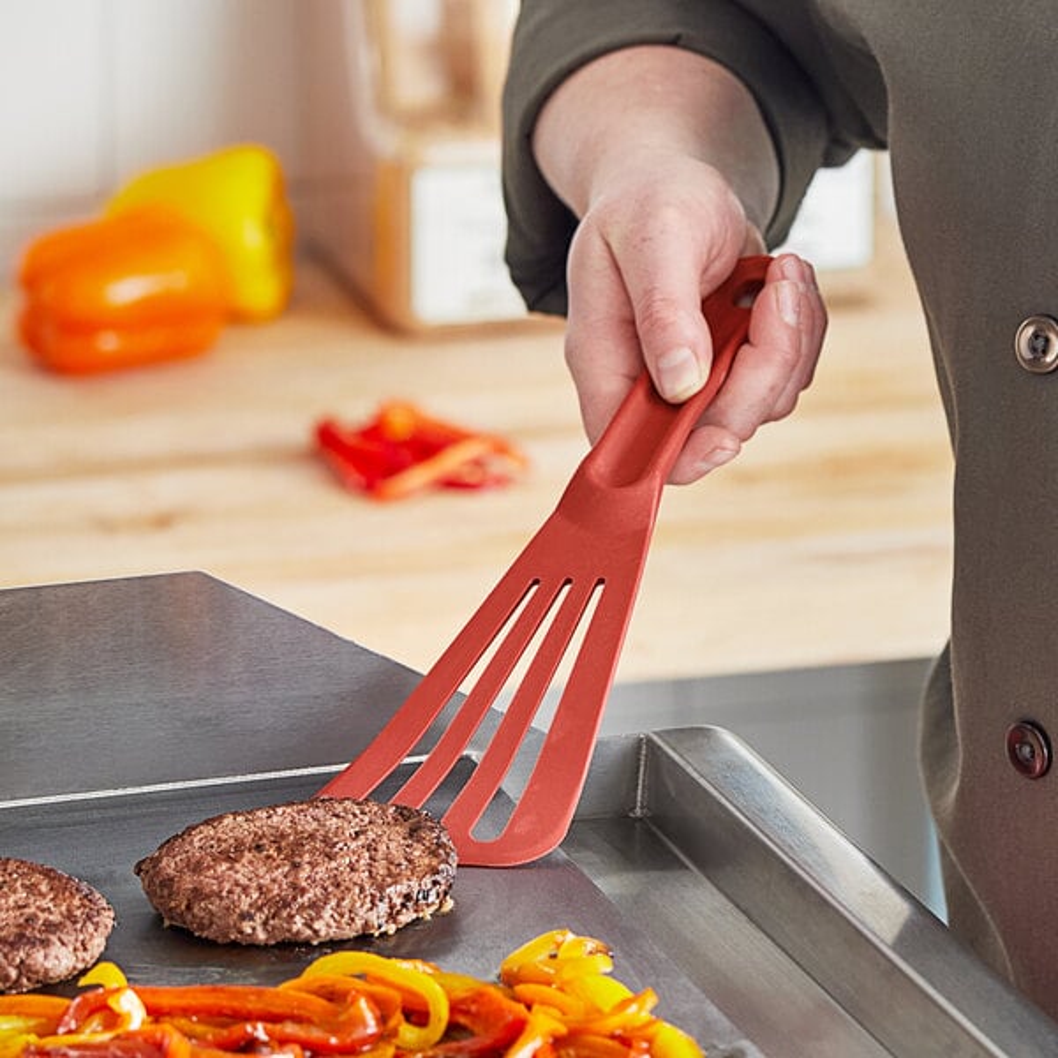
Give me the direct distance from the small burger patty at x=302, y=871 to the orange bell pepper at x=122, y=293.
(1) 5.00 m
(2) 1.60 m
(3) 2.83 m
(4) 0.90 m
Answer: (4) 0.90 m
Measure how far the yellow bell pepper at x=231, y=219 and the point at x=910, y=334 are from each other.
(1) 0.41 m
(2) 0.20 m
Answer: (1) 0.41 m
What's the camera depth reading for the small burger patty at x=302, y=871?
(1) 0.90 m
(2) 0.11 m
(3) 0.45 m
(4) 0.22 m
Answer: (1) 0.90 m
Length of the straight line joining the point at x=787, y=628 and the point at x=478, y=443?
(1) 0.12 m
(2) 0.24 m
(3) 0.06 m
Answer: (2) 0.24 m
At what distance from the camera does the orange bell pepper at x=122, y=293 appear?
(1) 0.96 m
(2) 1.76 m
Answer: (2) 1.76 m
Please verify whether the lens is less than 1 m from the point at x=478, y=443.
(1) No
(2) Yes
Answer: (1) No
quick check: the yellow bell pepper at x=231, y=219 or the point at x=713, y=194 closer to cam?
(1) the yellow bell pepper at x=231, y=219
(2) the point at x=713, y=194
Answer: (2) the point at x=713, y=194
